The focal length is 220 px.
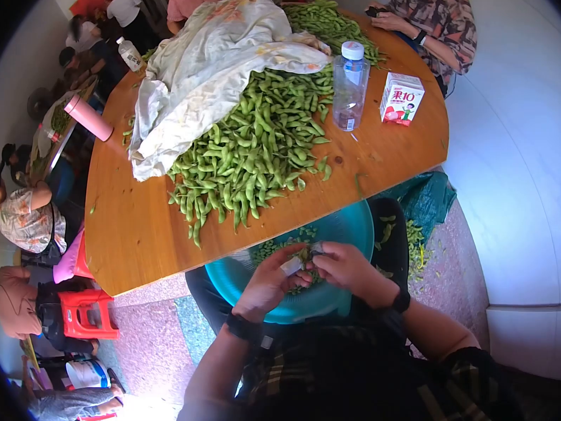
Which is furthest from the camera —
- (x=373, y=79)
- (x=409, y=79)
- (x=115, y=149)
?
(x=115, y=149)

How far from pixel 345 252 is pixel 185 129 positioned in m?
0.385

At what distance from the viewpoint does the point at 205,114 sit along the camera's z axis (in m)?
0.372

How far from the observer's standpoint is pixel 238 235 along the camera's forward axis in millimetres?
366

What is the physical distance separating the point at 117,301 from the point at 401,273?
171.3 centimetres

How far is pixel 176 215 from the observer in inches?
15.67

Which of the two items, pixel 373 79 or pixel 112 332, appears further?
pixel 112 332

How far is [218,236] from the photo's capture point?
0.372m

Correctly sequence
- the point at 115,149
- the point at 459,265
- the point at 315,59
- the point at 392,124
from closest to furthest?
the point at 315,59 < the point at 392,124 < the point at 115,149 < the point at 459,265

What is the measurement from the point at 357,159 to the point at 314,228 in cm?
30.8

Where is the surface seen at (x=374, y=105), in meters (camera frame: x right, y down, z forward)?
(0.202, -0.231, 0.404)

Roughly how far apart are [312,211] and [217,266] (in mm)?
315

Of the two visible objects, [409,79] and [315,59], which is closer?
[409,79]

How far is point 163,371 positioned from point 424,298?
1649 mm

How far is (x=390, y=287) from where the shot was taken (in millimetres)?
284

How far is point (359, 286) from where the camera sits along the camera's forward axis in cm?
30.3

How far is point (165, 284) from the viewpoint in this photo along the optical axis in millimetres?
1158

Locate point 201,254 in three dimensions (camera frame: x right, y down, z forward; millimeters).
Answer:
(-142, 78, 365)

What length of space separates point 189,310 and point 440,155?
1.322 metres

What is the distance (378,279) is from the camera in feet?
0.962

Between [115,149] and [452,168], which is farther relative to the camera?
[452,168]

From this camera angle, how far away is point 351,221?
551mm

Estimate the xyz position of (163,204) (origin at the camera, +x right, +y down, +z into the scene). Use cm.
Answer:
(-24.8, -1.2, 41.4)
